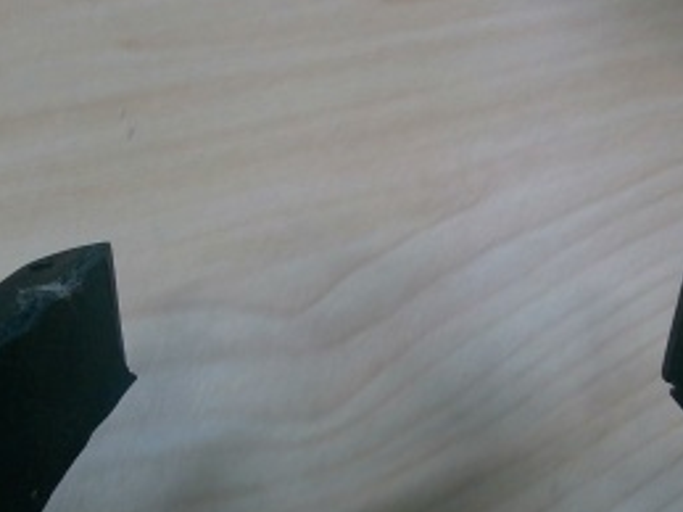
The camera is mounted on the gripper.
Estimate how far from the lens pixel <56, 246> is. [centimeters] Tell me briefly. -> The picture puts pixel <56, 246> at a depth of 14.4 centimeters.
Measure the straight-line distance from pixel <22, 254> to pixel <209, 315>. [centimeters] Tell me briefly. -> The 3D distance between pixel <22, 254> and pixel <209, 315> comes to 5.1 centimeters.
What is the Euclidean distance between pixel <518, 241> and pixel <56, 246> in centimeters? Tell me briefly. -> Pixel <518, 241> and pixel <56, 246> sit about 11.9 centimeters from each other.
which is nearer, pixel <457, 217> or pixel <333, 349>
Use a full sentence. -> Between pixel <457, 217> and pixel <333, 349>, the one that comes first in depth is pixel <333, 349>.
